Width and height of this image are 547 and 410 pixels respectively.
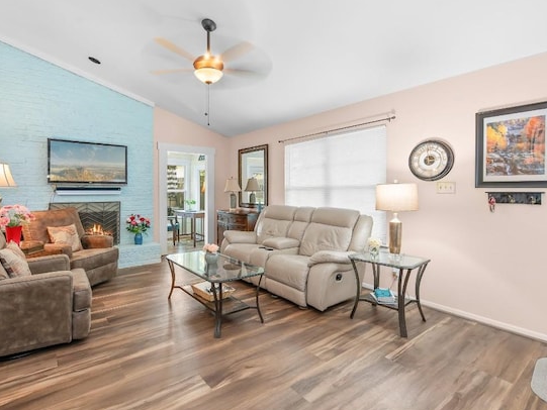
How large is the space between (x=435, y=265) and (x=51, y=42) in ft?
18.3

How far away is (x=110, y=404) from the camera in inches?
69.8

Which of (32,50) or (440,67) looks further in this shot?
(32,50)

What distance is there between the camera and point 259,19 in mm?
2796

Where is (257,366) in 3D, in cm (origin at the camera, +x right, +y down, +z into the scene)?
(-12, 118, 222)

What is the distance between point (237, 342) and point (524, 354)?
89.7 inches

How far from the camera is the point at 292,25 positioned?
111 inches

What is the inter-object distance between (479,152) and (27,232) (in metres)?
5.31

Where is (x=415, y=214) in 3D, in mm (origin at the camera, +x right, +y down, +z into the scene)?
(1610, 110, 3574)

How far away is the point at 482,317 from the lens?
309cm

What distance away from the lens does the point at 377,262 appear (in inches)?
117

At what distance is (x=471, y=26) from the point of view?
250 centimetres

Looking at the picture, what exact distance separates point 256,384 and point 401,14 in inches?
117

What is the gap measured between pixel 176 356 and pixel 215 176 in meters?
4.50

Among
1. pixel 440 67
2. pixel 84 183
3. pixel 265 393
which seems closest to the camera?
pixel 265 393

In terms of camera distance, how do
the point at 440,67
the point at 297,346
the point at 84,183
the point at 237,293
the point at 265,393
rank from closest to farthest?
1. the point at 265,393
2. the point at 297,346
3. the point at 440,67
4. the point at 237,293
5. the point at 84,183

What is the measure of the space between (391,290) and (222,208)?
3.81 meters

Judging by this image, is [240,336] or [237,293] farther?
[237,293]

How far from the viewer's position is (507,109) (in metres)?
2.89

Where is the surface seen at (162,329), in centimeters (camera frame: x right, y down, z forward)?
(-103, 115, 274)

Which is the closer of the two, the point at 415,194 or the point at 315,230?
the point at 415,194

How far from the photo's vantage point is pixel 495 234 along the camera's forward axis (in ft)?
9.81

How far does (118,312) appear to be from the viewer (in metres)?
3.09
